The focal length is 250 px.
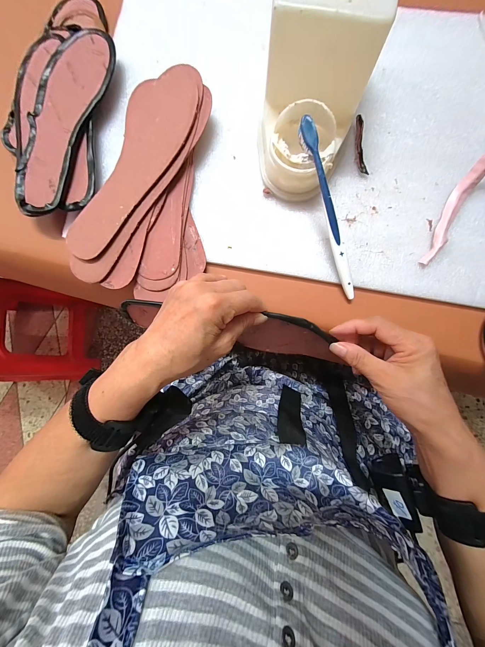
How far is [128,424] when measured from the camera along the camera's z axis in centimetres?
21.5

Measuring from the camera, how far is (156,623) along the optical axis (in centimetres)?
12.6

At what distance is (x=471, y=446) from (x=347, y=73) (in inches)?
13.47

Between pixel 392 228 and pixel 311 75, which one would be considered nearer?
pixel 311 75

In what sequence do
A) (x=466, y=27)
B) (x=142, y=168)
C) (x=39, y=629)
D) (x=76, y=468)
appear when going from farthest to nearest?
(x=466, y=27), (x=142, y=168), (x=76, y=468), (x=39, y=629)

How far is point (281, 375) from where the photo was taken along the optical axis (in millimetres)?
421

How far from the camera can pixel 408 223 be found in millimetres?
286

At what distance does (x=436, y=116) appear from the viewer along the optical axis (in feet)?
0.97

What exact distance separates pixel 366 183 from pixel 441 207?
0.09m

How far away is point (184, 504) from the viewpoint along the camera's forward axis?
17.6 centimetres

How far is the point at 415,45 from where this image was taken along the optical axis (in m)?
0.30

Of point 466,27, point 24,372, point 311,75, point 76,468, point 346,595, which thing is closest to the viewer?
point 346,595

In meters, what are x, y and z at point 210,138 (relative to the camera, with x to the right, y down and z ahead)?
(-0.039, -0.227, 0.301)

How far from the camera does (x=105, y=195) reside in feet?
0.91

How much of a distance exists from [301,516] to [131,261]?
0.944 ft

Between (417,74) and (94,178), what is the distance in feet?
1.35

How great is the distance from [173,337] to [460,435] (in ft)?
0.81

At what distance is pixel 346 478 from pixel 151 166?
375 millimetres

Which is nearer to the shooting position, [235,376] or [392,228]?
[392,228]

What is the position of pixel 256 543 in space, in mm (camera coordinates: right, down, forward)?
(10, 155, 173)

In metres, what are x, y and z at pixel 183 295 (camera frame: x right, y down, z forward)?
(-0.046, -0.022, 0.191)

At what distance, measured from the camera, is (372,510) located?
0.20 m

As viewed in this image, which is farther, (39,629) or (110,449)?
(110,449)
